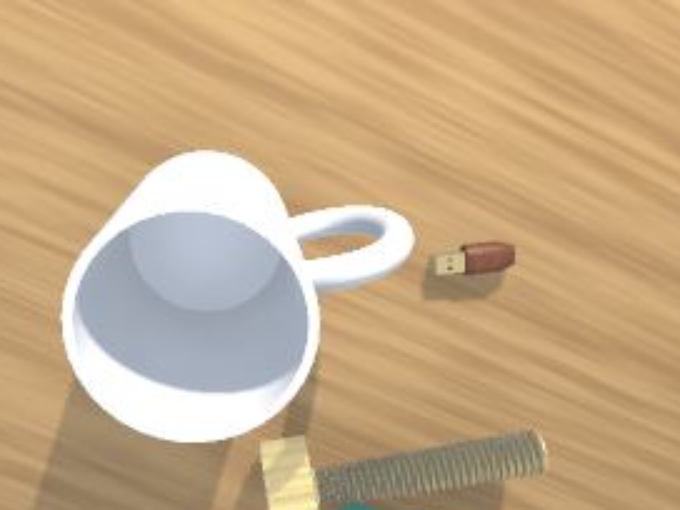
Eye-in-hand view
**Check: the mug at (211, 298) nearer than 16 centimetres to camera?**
No

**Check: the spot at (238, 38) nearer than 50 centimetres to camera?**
Yes

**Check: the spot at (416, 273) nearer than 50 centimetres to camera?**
Yes

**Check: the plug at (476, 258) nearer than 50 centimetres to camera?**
Yes

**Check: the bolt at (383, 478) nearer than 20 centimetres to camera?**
No

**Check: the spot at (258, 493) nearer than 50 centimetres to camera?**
Yes

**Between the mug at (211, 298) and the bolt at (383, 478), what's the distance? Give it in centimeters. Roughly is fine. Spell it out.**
Eleven centimetres

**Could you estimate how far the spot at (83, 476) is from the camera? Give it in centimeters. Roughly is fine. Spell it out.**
Thirty-two centimetres

